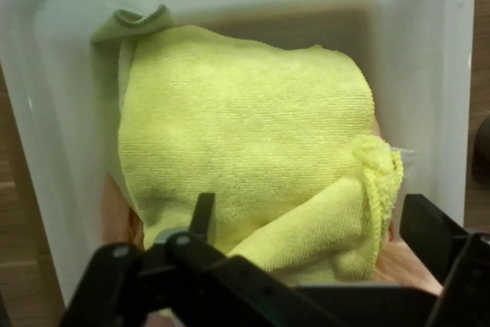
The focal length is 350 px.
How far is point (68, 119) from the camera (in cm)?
24.4
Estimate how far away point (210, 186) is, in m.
0.217
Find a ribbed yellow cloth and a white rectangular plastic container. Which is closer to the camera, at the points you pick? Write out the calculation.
Ribbed yellow cloth: pixel (247, 113), depth: about 21.6 cm
White rectangular plastic container: pixel (449, 80), depth: about 19.2 cm
Comparison: 19.2 < 21.6
Closer to the camera: white rectangular plastic container
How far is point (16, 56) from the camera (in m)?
0.211
